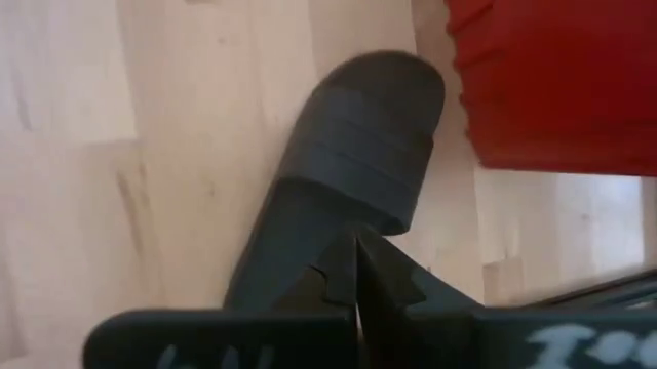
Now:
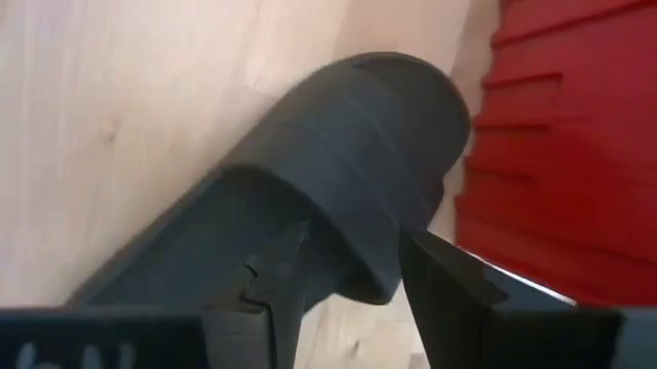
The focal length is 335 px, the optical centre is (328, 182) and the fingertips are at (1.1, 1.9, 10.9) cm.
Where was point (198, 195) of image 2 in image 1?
[268, 204]
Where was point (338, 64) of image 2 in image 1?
[322, 83]
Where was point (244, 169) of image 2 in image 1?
[285, 180]
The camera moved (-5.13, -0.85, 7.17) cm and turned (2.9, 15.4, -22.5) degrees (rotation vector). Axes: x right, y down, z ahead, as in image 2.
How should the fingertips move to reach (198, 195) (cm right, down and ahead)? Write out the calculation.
Same point in image 1: (268, 204)
Lens distortion: small
Corrected for the turn = (268, 204) rotated by (-2.9, -15.4, 22.5) degrees = (162, 178)
Disparity in x = 162 − 198 = -36 px
Pixels from centre = 162 − 328 = -166 px
Depth = (focal length × move right − pixels from centre × move ahead) / disparity = (335 × (-5.13) − (-166) × 7.17) / (-36) = (-1718.55 − (-1190.22)) / (-36) = -528.33 / (-36) = 14.7 cm
Right of the camera = (x − centre x) × depth / focal length = (198 − 328) × 14.7 / 335 = -5.7 cm
Down from the camera = (y − centre y) × depth / focal length = (195 − 182) × 14.7 / 335 = 0.6 cm
From the fingertips = (right, down, depth) − fingertips = (-5.7, 0.6, 14.7) − (1.1, 1.9, 10.9) = (-6.8, -1.3, 3.8) cm
If I closed now, would that point be between the fingertips? no
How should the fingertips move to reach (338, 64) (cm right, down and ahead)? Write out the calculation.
Same point in image 1: (322, 83)
Lens distortion: small
Corrected for the turn = (322, 83) rotated by (-2.9, -15.4, 22.5) degrees = (269, 86)
Disparity in x = 269 − 338 = -69 px
Pixels from centre = 269 − 328 = -59 px
Depth = (focal length × move right − pixels from centre × move ahead) / disparity = (335 × (-5.13) − (-59) × 7.17) / (-69) = (-1718.55 − (-423.03)) / (-69) = -1295.52 / (-69) = 18.8 cm
Right of the camera = (x − centre x) × depth / focal length = (338 − 328) × 18.8 / 335 = 0.6 cm
Down from the camera = (y − centre y) × depth / focal length = (64 − 182) × 18.8 / 335 = -6.6 cm
From the fingertips = (right, down, depth) − fingertips = (0.6, -6.6, 18.8) − (1.1, 1.9, 10.9) = (-0.5, -8.5, 7.9) cm
If I closed now, would that point be between the fingertips? no
